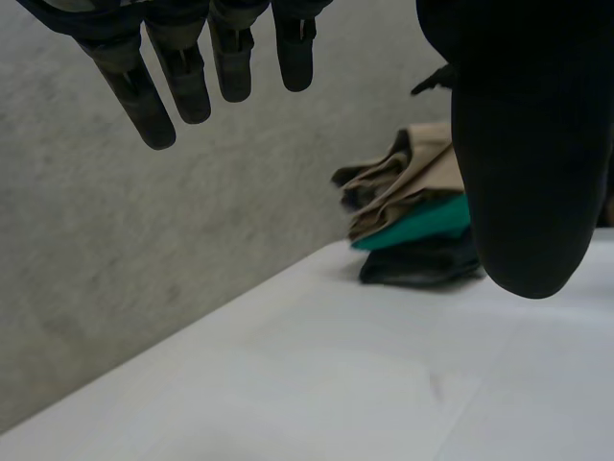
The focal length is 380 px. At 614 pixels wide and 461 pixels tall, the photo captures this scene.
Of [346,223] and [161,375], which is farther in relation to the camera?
[346,223]

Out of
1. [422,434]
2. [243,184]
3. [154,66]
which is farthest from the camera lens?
[243,184]

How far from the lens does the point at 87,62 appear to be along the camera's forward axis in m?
0.624

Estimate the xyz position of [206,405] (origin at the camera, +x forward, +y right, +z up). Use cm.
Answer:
(43.5, -11.7, -20.0)

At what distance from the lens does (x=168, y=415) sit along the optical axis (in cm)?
44.0

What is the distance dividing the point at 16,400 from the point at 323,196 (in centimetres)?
72.6

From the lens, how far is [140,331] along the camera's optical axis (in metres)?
0.666

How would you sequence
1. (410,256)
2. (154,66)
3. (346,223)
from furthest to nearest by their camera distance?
1. (346,223)
2. (154,66)
3. (410,256)

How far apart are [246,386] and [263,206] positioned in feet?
1.549

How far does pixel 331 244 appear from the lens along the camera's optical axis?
3.183 feet

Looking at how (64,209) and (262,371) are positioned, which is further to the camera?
(64,209)

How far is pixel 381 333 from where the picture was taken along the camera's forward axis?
473mm

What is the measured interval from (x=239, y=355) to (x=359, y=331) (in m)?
0.174

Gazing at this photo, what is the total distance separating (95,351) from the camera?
0.616 m

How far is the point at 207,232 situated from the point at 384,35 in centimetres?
87.8

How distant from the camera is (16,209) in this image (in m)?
0.554

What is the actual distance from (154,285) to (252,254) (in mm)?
220

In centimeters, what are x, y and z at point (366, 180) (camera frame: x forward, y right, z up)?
(55.2, 8.5, 7.9)

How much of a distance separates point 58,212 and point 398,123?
988mm

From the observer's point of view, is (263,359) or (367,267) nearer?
(263,359)

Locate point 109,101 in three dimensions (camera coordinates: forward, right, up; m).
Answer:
(0.644, -0.342, 0.228)

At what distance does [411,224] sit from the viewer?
52.4 centimetres

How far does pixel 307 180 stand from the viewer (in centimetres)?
94.7
